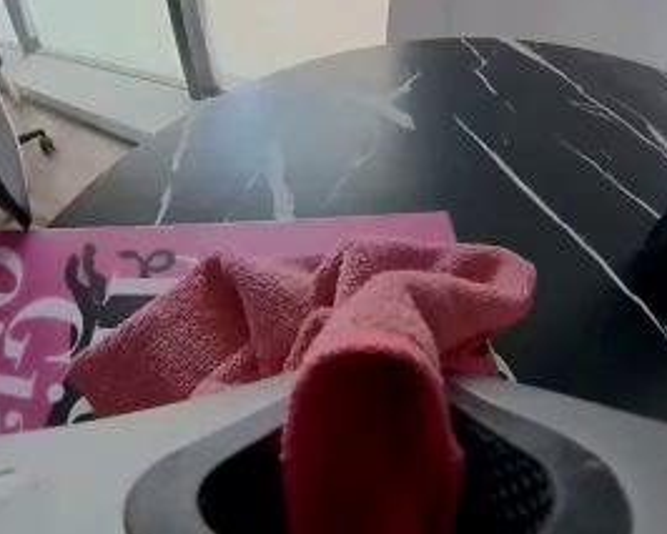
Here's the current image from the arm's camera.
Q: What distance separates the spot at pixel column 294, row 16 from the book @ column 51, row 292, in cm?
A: Around 125.8 cm
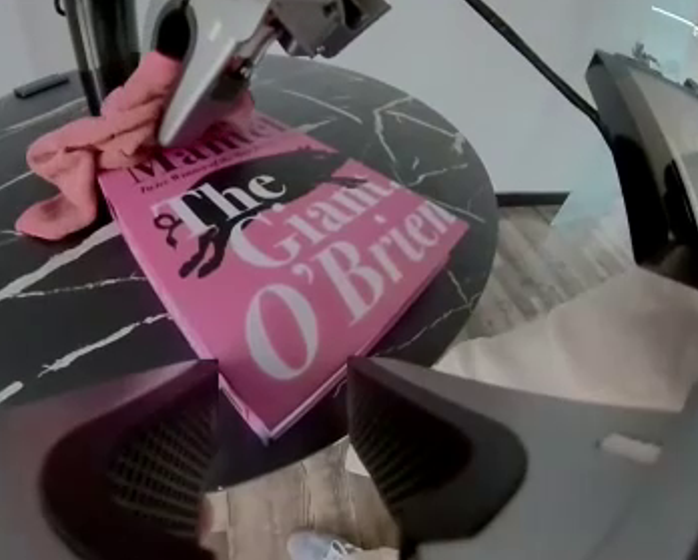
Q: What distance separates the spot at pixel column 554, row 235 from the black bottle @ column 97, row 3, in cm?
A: Around 215.4 cm
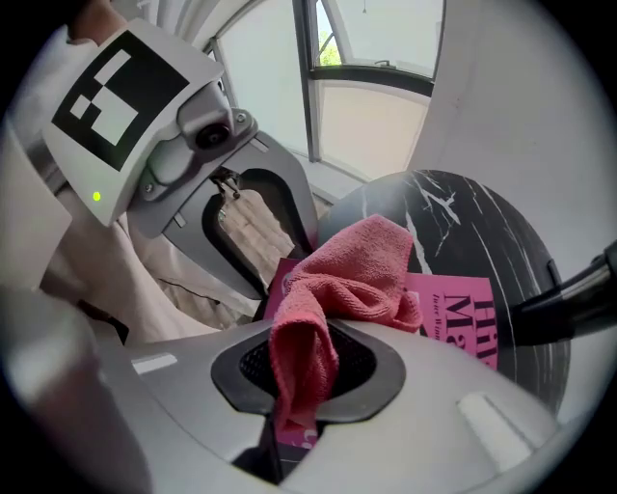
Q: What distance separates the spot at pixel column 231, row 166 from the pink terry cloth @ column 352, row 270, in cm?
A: Around 11.3 cm
